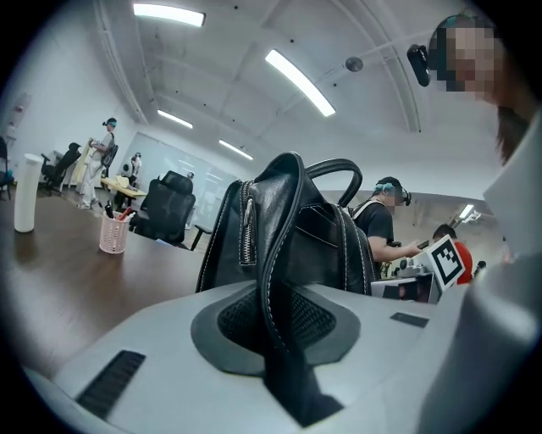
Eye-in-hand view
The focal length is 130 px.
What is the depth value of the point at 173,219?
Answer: 46.0 inches.
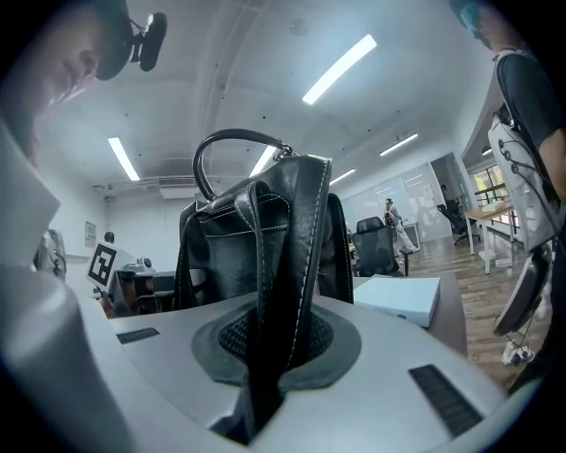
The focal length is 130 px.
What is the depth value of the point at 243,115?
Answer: 91.5 inches.
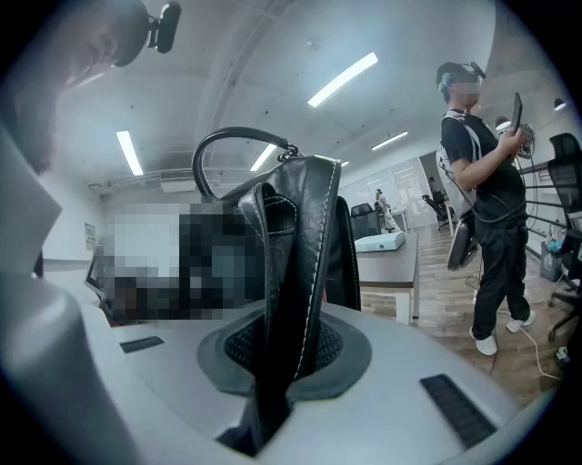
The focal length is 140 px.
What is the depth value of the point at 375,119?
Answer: 132.4 inches.
